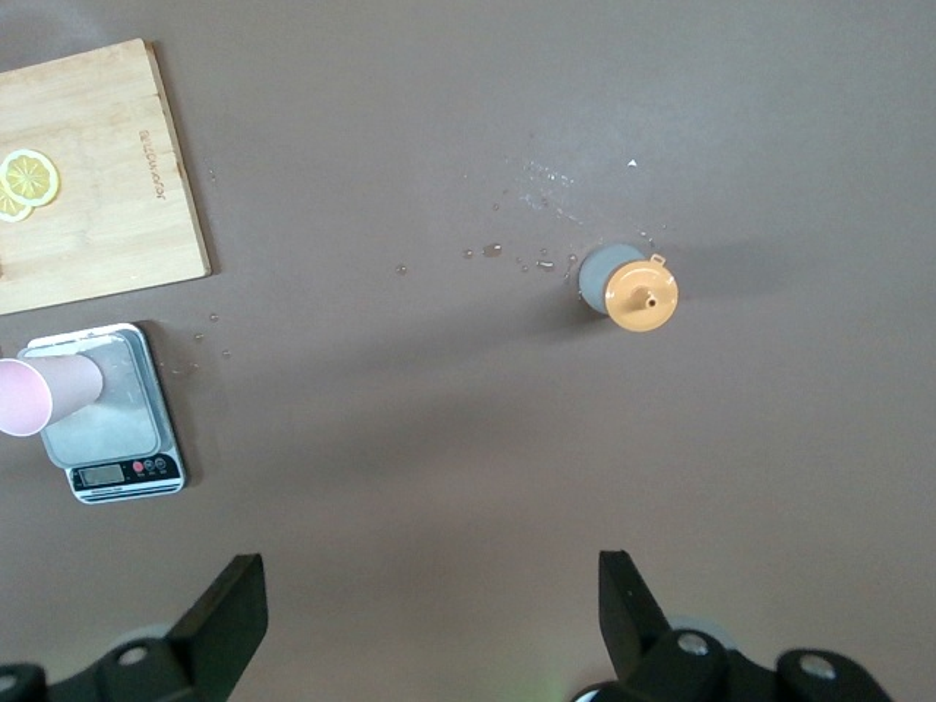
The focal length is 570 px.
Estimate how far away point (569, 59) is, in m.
0.535
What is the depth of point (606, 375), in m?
0.595
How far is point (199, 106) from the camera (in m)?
0.583
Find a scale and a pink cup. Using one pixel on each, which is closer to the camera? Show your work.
Scale: pixel (114, 449), depth ≈ 63.9 cm
Pink cup: pixel (44, 391), depth ≈ 53.3 cm
Compare the depths: 53.3 < 63.9
Answer: pink cup
